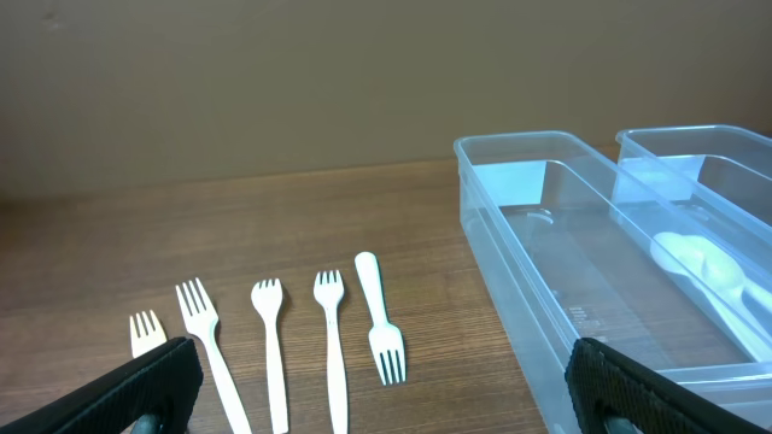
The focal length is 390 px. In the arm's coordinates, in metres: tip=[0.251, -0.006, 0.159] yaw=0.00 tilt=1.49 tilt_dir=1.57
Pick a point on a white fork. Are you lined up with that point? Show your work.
White fork: pixel (199, 314)
Spot straight below the gripper: below the image
Error right in the image ≈ -0.179 m
Error up in the image ≈ 0.197 m
Image right, in the arm's axes = (cos(yaw), sin(yaw)) = (cos(0.00), sin(0.00)) = (1.000, 0.000)
Image up, in the arm's axes = (-sin(yaw), cos(yaw)) = (0.000, 1.000)
Move = error right · image right + error up · image up = -0.179 · (1.000, 0.000) + 0.197 · (0.000, 1.000) = (-0.179, 0.197) m
New position = tip + move = (0.251, -0.006) + (-0.179, 0.197) = (0.072, 0.191) m
Distance to move = √((-0.179)² + 0.197²) = 0.266 m
Lined up (within 0.02 m)? 0.266 ≥ 0.02, so no
